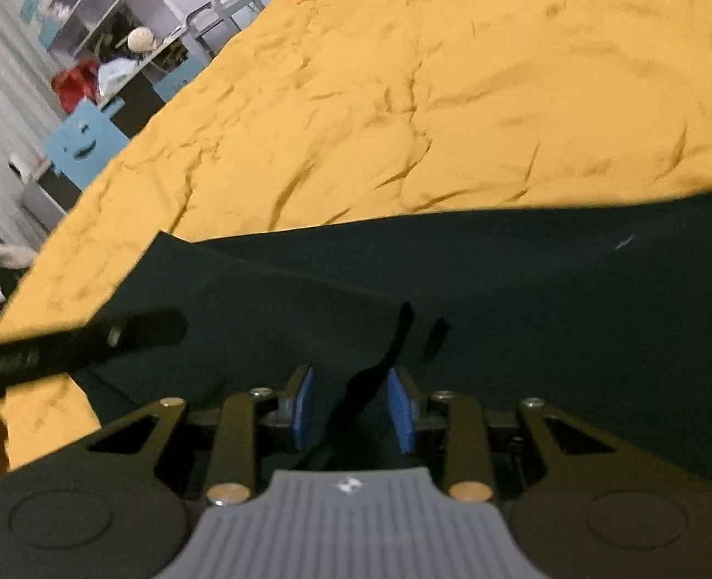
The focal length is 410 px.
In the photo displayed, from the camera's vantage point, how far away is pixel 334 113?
1.489 ft

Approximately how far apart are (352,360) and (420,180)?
176 mm

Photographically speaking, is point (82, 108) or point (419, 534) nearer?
point (419, 534)

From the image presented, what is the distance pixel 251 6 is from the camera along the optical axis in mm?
1569

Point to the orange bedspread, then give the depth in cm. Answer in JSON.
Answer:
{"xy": [466, 72], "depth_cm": 37.0}

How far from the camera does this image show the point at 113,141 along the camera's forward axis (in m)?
1.617

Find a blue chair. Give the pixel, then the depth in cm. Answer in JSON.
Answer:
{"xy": [81, 138], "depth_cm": 151.9}

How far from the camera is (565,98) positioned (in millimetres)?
268

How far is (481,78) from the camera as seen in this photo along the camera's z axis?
349 millimetres

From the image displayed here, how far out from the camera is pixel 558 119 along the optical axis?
260 millimetres

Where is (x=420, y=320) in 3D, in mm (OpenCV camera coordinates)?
(28, 13, 178)

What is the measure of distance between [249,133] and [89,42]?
2.482 m

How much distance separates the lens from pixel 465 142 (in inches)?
11.88

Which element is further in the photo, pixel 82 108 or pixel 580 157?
pixel 82 108

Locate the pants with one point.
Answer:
(576, 314)

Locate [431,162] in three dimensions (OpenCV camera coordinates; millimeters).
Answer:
(60, -100, 309)

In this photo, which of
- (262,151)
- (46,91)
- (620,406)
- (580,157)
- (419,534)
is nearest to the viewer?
(419,534)

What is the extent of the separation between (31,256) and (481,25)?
2164mm

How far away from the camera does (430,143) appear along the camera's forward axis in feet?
1.072

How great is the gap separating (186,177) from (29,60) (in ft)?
8.081
